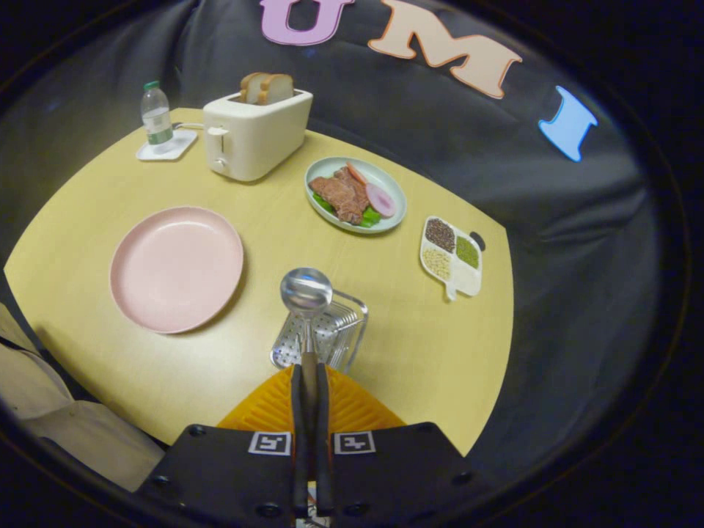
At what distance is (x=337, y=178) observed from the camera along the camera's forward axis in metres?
0.44

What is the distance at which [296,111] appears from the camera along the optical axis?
0.36 meters

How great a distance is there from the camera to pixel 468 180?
2.036ft

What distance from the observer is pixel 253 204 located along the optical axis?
15.20 inches

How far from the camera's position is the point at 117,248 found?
0.732ft

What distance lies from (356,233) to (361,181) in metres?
0.13

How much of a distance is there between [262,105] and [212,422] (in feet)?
1.89

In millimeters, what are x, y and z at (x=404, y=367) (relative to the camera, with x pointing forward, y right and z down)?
(332, 87, 180)

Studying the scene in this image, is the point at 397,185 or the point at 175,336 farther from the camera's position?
the point at 397,185

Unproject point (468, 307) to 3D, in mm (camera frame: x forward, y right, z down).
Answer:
(426, 231, 93)

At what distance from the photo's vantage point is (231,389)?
0.794 feet

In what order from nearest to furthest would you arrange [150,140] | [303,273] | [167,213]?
[303,273]
[167,213]
[150,140]

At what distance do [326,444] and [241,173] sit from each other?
44.9 centimetres

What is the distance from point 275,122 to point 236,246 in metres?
0.25

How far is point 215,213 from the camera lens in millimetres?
319

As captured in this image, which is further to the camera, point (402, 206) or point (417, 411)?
point (402, 206)

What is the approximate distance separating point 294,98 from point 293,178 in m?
0.19

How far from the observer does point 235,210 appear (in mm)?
369

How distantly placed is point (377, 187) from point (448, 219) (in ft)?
0.63

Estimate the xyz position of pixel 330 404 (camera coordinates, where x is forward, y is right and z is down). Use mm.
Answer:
(90, -7, 72)

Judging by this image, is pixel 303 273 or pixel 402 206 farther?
pixel 402 206

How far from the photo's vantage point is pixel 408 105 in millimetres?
499

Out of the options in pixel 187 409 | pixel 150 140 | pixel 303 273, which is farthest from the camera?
pixel 150 140
